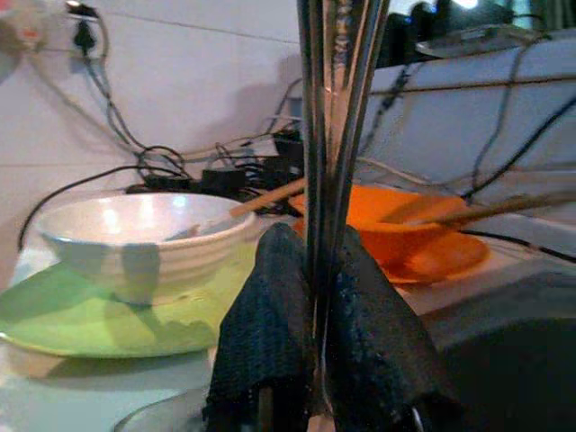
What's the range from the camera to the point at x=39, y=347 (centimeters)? 21.2 cm.
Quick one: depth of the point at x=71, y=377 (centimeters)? 20.2 cm.
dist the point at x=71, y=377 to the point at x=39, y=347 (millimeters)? 30 mm.
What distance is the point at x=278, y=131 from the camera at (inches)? 28.9 in.
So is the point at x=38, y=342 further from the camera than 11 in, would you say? Nope.
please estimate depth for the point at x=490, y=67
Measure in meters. 0.433 m.
